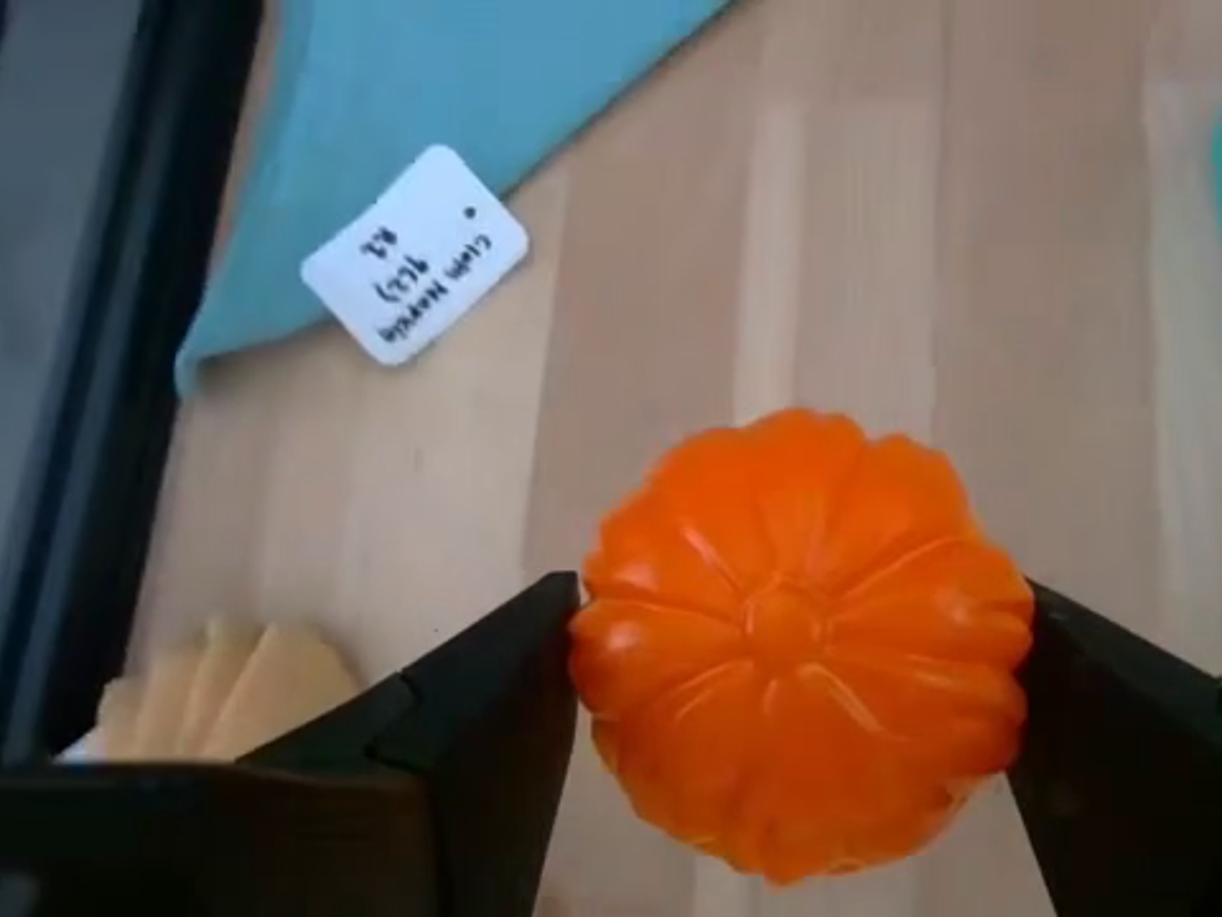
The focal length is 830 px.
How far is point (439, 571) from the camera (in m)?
0.188
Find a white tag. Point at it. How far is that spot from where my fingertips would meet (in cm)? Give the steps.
Where the fingertips would meet: pixel (786, 611), depth ~ 11.0 cm
White tag: pixel (413, 258), depth ~ 20.6 cm
Ahead = object depth - fingertip depth = 20.6 - 11.0 = 9.6 cm
Right of the fingertips ~ -8.5 cm
Down from the fingertips ~ -7.1 cm
Total distance = sqrt(ahead**2 + right**2 + down**2) = sqrt(9.6**2 + (-8.5)**2 + (-7.1)**2) = 14.7 cm
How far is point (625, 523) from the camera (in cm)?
9.5
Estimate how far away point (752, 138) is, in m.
0.208
